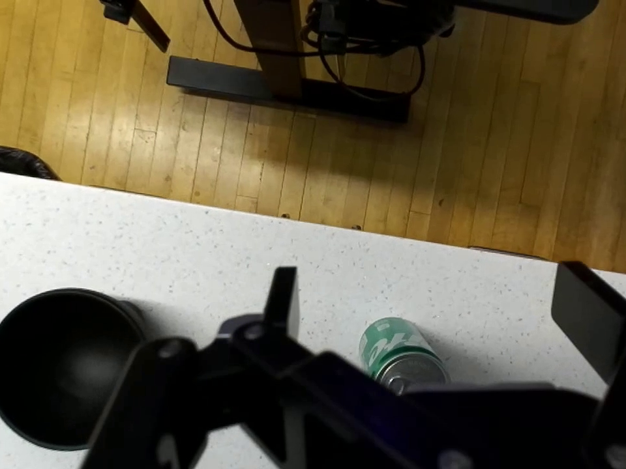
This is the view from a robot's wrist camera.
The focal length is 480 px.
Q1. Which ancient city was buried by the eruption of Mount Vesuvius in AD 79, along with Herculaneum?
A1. Pompeii was buried by the eruption of Mount Vesuvius in AD 79.

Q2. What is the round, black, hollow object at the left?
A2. A black bowl

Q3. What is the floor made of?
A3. Wooden planks

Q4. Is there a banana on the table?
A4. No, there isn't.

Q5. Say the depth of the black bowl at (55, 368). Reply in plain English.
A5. I'd estimate 408 mm.

